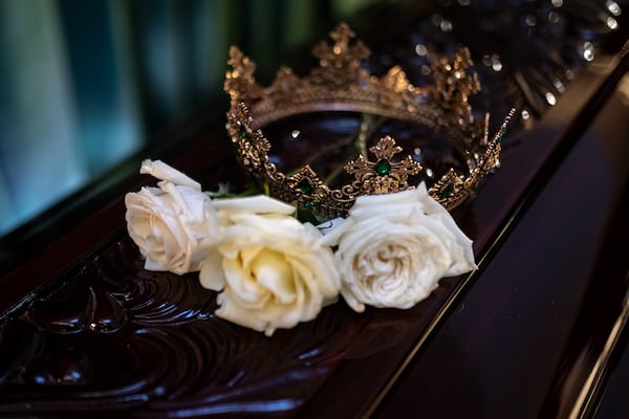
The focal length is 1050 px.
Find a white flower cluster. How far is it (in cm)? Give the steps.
Pixel: (295, 251)
Endpoints: (131, 236), (474, 264)
Size in the image = √((474 − 131)² + (264 − 236)²) = 344 px
Real size ≈ 17.5 cm
Depth = focal length × real size ÷ size in the image = 1050 × 17.5 ÷ 344 = 53.4 cm
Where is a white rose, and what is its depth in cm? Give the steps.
Pixel: (396, 248)
Endpoints: (339, 262), (464, 235)
Size in the image = √((464 − 339)² + (262 − 235)²) = 128 px
Real size ≈ 6.6 cm
Depth = focal length × real size ÷ size in the image = 1050 × 6.6 ÷ 128 = 54.1 cm
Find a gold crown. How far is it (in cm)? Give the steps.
Pixel: (363, 98)
Endpoints: (229, 113), (503, 132)
Size in the image = √((503 − 229)² + (132 − 113)²) = 275 px
Real size ≈ 19.0 cm
Depth = focal length × real size ÷ size in the image = 1050 × 19.0 ÷ 275 = 72.5 cm
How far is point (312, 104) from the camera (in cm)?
76.1
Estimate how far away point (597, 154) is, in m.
0.722
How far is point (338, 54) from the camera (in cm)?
77.8
